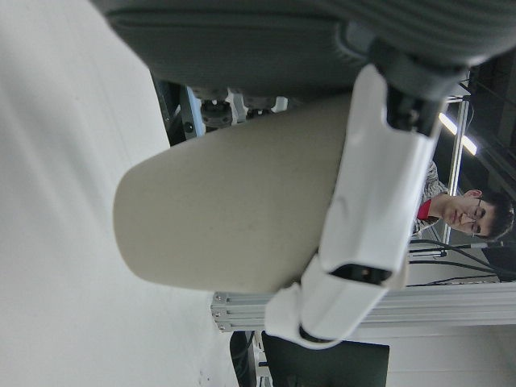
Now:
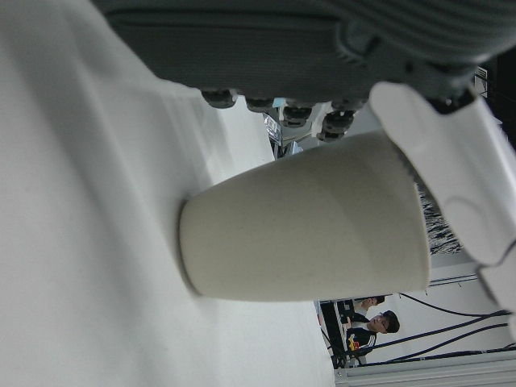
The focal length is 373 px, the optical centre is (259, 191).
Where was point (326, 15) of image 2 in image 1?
on the gripper
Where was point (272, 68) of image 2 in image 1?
on the gripper
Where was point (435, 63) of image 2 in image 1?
on the gripper
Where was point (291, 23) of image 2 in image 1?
on the gripper
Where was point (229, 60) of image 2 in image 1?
on the gripper
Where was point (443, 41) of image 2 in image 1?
on the gripper
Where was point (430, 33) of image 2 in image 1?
on the gripper
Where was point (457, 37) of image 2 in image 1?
on the gripper
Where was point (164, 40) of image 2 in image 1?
on the gripper
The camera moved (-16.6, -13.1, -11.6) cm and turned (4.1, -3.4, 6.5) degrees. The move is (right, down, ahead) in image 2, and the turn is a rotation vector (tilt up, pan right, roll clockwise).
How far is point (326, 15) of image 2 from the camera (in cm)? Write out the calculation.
In image 1: it moves with the camera, so can't triangulate
Depth by eye ≈ 7.8 cm
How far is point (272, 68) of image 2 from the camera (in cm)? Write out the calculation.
In image 1: it moves with the camera, so can't triangulate
Depth by eye ≈ 9.2 cm
